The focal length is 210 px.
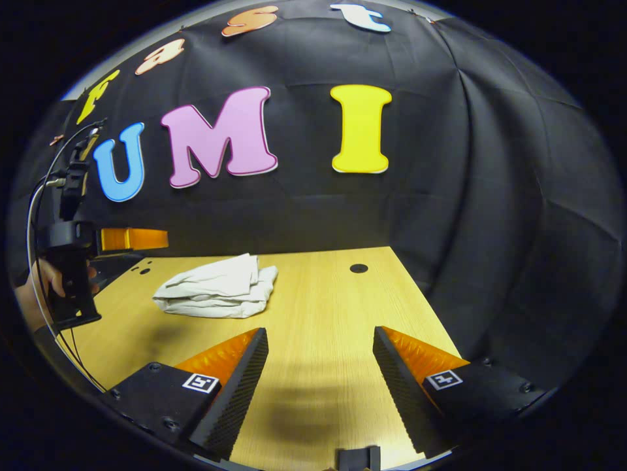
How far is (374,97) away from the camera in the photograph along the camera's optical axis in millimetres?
452

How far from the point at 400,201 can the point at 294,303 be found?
18.22 inches

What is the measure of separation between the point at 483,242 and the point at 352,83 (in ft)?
2.232

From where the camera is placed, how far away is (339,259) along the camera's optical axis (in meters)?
0.676

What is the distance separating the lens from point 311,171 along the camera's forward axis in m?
0.569

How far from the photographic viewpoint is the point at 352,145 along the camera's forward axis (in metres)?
0.525

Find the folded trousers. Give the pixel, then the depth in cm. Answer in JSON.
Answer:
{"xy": [216, 286], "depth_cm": 46.8}

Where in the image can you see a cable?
[31, 234]

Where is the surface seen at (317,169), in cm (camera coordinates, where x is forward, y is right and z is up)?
(56.6, 1.0, 21.1)

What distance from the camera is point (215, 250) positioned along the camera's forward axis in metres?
0.730

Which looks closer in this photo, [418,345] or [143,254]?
[418,345]

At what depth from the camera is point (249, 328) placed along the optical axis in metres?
0.394

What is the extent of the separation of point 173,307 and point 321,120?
2.291 ft

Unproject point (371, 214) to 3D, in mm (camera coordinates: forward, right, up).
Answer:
(643, 186, 75)

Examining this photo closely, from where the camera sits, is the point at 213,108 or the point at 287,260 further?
the point at 287,260

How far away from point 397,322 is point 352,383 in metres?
0.180

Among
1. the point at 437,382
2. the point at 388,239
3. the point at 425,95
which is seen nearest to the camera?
the point at 437,382

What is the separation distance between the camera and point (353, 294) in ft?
1.607

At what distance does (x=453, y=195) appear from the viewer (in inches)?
22.14
